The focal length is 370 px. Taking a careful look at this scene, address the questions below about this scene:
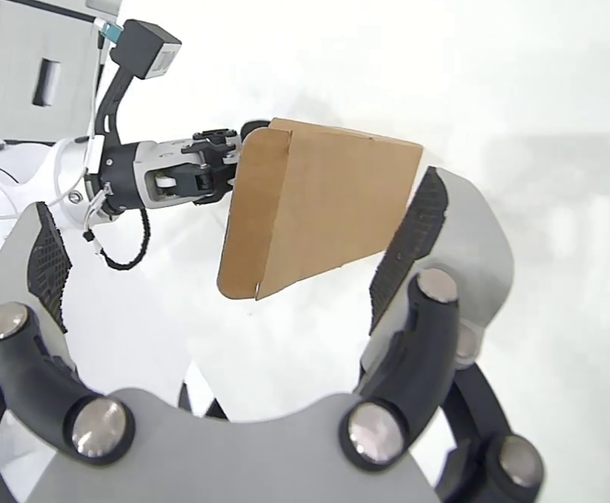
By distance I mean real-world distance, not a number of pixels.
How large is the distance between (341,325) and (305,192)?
199mm

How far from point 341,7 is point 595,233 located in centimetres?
24.3

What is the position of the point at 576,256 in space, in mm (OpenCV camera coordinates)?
(155, 3, 230)

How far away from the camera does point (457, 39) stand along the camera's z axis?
0.790 feet

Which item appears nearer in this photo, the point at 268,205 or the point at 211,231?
the point at 268,205

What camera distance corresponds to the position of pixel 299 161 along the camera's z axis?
15.2 cm

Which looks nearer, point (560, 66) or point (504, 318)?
point (560, 66)

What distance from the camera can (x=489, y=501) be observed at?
73 millimetres

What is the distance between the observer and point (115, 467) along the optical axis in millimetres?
55

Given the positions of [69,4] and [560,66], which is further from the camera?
[69,4]

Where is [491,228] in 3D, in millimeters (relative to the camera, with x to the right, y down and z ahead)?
(43, -5, 92)

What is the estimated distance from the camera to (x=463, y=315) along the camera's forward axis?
87 mm

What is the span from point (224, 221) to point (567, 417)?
0.328 metres

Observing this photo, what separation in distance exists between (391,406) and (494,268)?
0.040 m

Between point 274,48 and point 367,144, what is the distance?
205 mm

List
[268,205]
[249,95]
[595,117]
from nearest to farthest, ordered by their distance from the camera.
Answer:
1. [268,205]
2. [595,117]
3. [249,95]

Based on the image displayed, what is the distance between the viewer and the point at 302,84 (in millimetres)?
323

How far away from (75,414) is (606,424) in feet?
0.928

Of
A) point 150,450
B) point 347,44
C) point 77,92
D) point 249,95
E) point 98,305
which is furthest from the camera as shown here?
point 98,305

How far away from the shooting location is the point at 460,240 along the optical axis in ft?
0.290

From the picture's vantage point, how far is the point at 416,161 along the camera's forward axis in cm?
26.6

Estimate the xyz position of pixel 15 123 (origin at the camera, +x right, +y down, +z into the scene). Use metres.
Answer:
(-0.683, -0.288, 0.717)

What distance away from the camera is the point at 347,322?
0.337m
